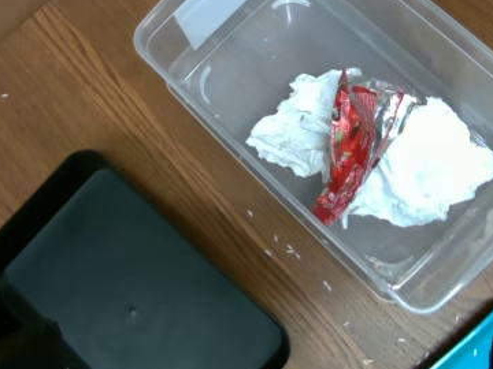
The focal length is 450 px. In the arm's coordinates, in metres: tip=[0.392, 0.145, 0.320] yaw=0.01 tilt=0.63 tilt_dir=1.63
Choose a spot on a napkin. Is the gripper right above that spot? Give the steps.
Napkin: at (429, 167)
Spot straight below the gripper: (291, 285)
Error right in the image ≈ 0.124 m
Error up in the image ≈ 0.107 m
Image right, in the arm's axes = (cos(yaw), sin(yaw)) = (cos(0.01), sin(0.01)) = (1.000, 0.010)
Image up, in the arm's axes = (-sin(yaw), cos(yaw)) = (-0.010, 1.000)
Move = error right · image right + error up · image up = 0.124 · (1.000, 0.010) + 0.107 · (-0.010, 1.000) = (0.123, 0.108) m
Goal = tip + move = (0.392, 0.145) + (0.123, 0.108) = (0.515, 0.253) m
Distance to move = √(0.123² + 0.108²) = 0.164 m
Lined up (within 0.02 m)? 0.164 ≥ 0.02, so no
